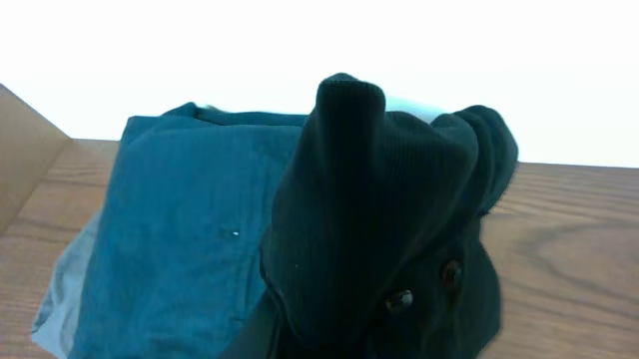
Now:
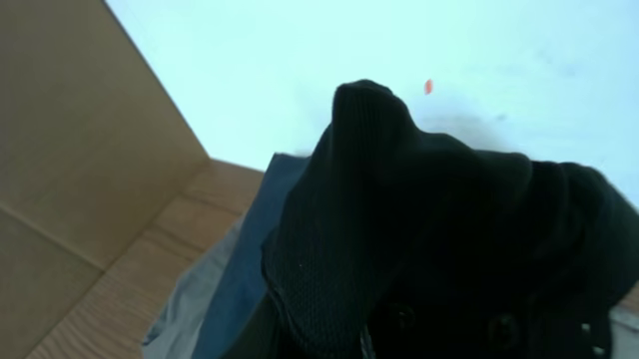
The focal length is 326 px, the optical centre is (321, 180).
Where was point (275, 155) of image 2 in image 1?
[129, 119]
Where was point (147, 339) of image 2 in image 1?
[35, 327]
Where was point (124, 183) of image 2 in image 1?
out of view
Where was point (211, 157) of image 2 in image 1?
[70, 137]
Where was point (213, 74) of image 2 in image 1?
[29, 41]
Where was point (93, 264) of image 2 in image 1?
out of view
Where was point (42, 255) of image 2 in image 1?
out of view
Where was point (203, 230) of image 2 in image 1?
[77, 211]
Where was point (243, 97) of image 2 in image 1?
[76, 63]
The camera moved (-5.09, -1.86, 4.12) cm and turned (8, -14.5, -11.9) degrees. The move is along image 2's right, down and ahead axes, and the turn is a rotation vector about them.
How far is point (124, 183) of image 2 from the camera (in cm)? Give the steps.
In image 1: out of view, so can't triangulate
Depth ≈ 41.4 cm
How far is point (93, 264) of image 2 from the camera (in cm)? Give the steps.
In image 1: out of view, so can't triangulate
Depth ≈ 39.9 cm
